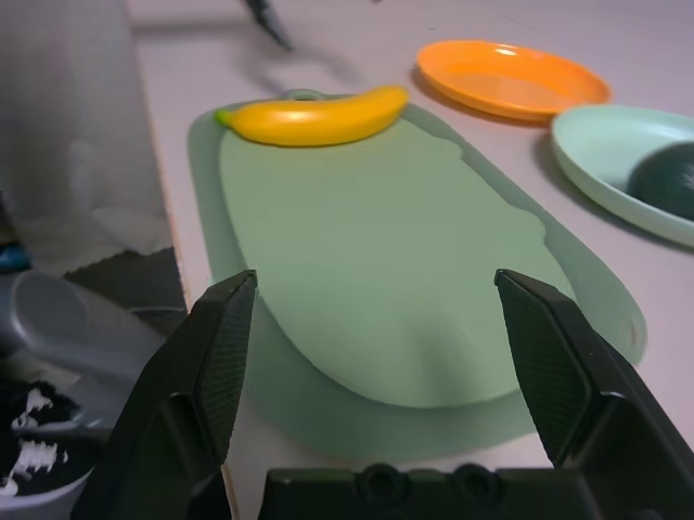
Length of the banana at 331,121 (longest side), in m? Probably 0.135 m.
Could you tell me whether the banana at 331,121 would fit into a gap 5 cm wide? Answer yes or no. Yes
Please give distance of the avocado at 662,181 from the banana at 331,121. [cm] I'd say 21.9 cm.
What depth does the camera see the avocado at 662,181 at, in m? I'd say 0.261 m.
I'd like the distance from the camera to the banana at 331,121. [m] 0.314 m, roughly.
